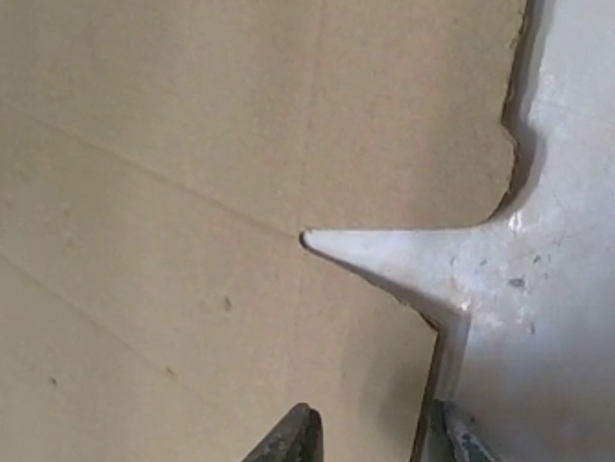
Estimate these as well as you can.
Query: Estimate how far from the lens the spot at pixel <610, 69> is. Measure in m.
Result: 0.117 m
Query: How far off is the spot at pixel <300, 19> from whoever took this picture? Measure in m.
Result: 0.161 m
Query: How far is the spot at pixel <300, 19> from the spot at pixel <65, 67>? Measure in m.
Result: 0.091 m
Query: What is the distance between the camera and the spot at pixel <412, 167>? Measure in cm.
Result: 14.6 cm
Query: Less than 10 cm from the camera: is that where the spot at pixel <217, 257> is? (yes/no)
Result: No
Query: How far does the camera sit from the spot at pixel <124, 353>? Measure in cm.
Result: 22.6 cm
